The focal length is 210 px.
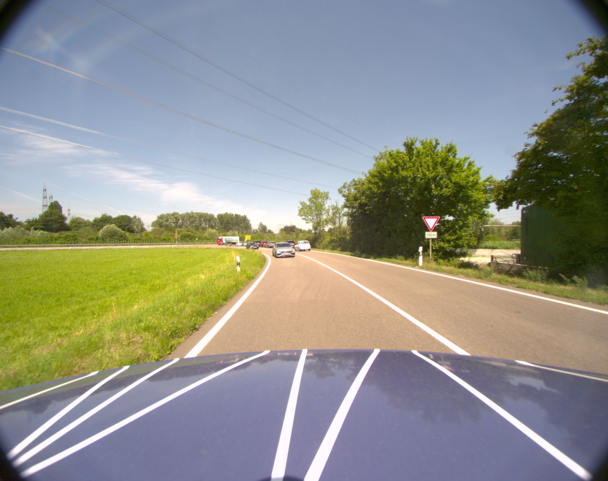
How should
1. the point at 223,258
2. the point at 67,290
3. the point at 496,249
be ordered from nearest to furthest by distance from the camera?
the point at 67,290, the point at 223,258, the point at 496,249

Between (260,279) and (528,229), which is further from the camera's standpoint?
(528,229)

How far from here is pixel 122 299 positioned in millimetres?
10054

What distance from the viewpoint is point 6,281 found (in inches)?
537

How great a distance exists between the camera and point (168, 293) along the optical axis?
36.7 ft

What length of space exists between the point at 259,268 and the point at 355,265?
579cm

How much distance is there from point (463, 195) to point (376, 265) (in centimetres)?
568

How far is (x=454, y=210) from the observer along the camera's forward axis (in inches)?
461

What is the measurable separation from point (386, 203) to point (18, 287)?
23283mm

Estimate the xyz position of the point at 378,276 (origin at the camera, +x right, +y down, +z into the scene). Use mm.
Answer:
(3189, 1439, 9306)

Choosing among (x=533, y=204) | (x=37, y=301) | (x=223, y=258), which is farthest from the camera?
(x=223, y=258)

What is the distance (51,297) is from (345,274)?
569 inches

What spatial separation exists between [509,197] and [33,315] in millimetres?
18381

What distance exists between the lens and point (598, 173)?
228 inches

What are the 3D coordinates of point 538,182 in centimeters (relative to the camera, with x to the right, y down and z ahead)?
(800, -207, 731)

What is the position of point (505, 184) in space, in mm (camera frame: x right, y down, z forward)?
(8087, -2328, 8604)

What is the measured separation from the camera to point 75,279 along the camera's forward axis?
49.0ft

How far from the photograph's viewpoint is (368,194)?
18.8 meters

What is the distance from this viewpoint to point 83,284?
42.3 ft

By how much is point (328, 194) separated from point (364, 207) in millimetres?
19167

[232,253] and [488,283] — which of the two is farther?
[232,253]

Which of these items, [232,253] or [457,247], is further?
[232,253]

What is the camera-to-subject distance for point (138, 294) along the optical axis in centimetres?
1090
